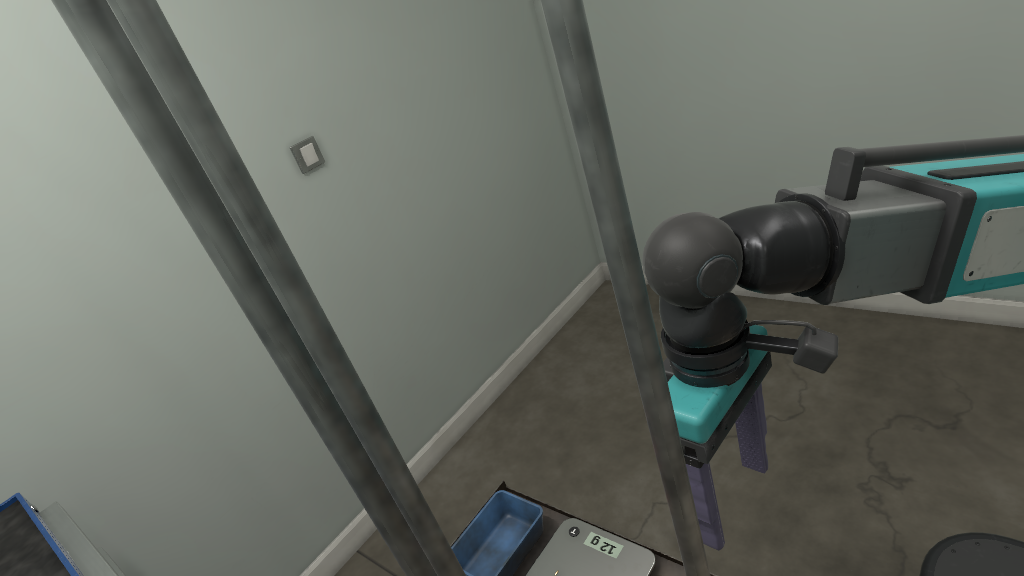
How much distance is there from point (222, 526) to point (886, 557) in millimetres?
1804

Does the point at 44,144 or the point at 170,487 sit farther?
the point at 170,487

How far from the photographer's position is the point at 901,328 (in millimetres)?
2234

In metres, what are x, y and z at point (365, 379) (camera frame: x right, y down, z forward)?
(-0.499, 0.311, 2.072)

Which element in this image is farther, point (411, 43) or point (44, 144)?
point (411, 43)

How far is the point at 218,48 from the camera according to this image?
1598 millimetres

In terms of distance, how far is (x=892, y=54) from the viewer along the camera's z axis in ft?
6.133

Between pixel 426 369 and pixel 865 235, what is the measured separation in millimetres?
1945

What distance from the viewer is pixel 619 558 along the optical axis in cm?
92.0

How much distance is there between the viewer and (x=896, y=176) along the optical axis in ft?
1.673

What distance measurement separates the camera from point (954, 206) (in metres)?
0.466

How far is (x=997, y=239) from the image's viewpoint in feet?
1.610

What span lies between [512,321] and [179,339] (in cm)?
135.2

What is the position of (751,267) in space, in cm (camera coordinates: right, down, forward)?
(17.7, -1.5, 44.9)

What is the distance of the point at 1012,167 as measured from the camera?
0.525 meters

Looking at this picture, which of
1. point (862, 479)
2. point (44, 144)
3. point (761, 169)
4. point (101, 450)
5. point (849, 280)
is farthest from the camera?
point (761, 169)

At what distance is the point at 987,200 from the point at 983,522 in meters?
1.543

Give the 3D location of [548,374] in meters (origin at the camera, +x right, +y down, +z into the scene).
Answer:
(0.157, 0.372, 2.619)

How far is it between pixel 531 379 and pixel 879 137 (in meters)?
1.567

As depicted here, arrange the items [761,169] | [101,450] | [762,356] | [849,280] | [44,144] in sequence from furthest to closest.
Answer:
[761,169], [101,450], [44,144], [762,356], [849,280]

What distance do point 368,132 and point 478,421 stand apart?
3.995ft

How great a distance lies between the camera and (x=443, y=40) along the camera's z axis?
85.48 inches

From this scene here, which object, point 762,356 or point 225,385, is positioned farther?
point 225,385
